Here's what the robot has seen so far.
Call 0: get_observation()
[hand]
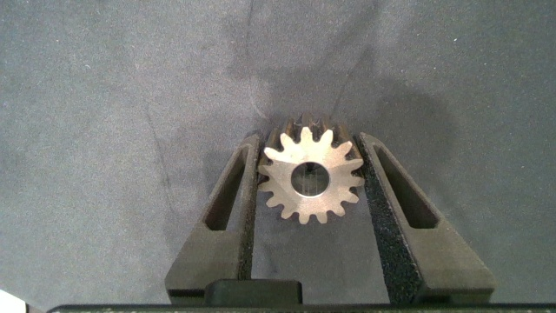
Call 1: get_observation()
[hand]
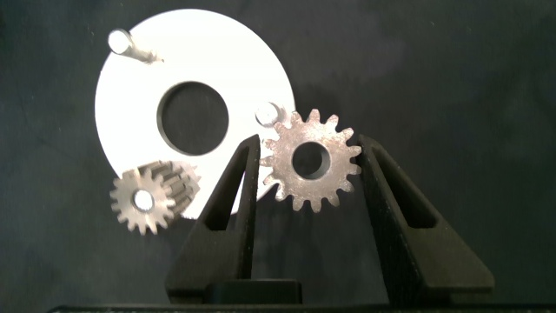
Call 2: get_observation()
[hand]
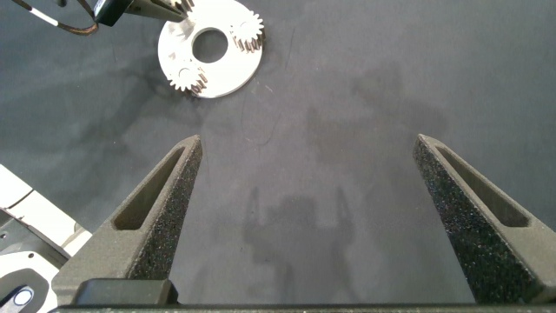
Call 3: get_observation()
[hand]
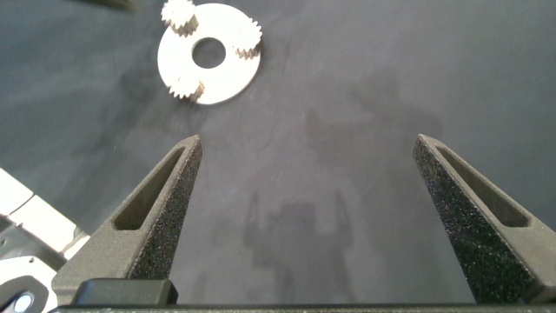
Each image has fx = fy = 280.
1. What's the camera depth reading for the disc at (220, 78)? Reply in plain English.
The image puts the disc at (220, 78) at a depth of 0.370 m.
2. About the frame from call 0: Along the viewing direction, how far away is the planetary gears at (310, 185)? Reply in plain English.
The distance between the lens and the planetary gears at (310, 185) is 0.117 m.
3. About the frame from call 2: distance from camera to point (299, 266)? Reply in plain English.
The scene depth at point (299, 266) is 0.336 m.
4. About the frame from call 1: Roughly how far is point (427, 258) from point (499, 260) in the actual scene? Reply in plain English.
The vector from point (427, 258) to point (499, 260) has a length of 0.179 m.
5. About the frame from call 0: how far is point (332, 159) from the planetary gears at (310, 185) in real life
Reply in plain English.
The distance separating the planetary gears at (310, 185) and point (332, 159) is roughly 0.016 m.
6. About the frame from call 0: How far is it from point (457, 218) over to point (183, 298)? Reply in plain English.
Point (457, 218) and point (183, 298) sit about 0.130 m from each other.
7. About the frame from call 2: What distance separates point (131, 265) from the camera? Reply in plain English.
By my estimate, point (131, 265) is 0.068 m from the camera.
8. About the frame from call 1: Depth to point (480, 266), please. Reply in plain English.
Seen from the camera, point (480, 266) lies at a depth of 0.066 m.
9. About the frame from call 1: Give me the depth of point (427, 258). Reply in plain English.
The scene depth at point (427, 258) is 0.068 m.
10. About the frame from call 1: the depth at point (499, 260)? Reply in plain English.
Point (499, 260) sits 0.195 m from the camera.
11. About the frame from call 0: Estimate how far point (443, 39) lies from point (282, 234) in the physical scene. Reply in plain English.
From point (282, 234) to point (443, 39) it is 0.114 m.
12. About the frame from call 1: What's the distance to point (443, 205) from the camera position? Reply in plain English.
Point (443, 205) appears at a camera distance of 0.192 m.
